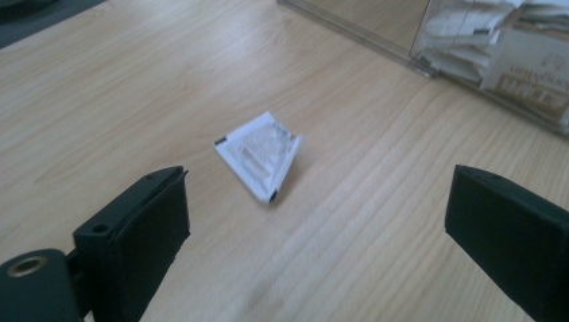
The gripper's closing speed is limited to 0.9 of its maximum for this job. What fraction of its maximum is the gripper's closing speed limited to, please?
0.9 of its maximum.

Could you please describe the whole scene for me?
A small, pale item lies on a light wood-grain surface between two dark gripper fingers. In the upper right corner, a clear container holds white and brownish packets.

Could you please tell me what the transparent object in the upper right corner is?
It is a clear container with packets in it.

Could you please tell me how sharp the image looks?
Slightly blurry and grainy.

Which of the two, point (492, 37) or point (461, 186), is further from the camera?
point (492, 37)

